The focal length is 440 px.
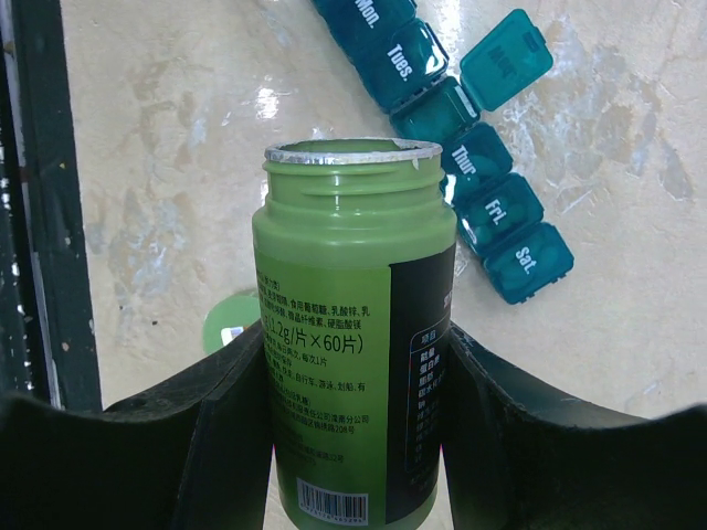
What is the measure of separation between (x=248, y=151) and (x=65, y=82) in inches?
4.36

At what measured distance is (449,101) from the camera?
0.212 metres

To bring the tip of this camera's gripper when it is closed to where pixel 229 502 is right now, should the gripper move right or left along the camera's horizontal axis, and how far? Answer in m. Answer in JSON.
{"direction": "left", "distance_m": 0.025}

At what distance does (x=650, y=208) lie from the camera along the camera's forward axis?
9.05 inches

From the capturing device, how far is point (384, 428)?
0.328 ft

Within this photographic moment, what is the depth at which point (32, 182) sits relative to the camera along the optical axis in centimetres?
24.9

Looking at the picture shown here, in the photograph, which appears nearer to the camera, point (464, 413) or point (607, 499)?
point (607, 499)

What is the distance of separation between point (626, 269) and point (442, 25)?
0.536ft

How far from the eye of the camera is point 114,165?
0.244 m

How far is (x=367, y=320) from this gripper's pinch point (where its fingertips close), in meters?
0.060

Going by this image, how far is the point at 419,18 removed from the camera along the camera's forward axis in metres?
0.202

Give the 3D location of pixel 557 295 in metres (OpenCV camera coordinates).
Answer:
(0.108, 0.013, 0.239)

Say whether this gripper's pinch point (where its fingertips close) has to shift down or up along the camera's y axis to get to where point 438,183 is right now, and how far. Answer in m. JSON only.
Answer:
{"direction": "up", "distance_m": 0.037}

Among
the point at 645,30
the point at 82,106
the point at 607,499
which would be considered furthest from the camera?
the point at 82,106

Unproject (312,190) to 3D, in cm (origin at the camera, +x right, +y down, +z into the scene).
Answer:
(-1.0, -1.6, 8.5)

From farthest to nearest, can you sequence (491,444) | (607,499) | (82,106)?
(82,106) → (491,444) → (607,499)

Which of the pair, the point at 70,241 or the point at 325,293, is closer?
the point at 325,293

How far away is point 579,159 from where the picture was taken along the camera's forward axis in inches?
9.00

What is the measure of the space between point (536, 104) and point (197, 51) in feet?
0.601

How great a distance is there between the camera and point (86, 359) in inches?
10.45

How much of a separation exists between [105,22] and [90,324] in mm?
172

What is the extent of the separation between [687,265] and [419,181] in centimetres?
21.9

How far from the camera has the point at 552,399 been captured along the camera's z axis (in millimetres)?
79

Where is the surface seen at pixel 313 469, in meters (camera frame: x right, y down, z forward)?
(-0.012, 0.048, 0.104)

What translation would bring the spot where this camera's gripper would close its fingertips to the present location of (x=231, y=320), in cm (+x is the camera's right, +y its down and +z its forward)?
(-6.9, 0.8, 8.4)

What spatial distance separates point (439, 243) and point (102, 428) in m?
0.068

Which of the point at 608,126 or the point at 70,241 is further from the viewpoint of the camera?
the point at 70,241
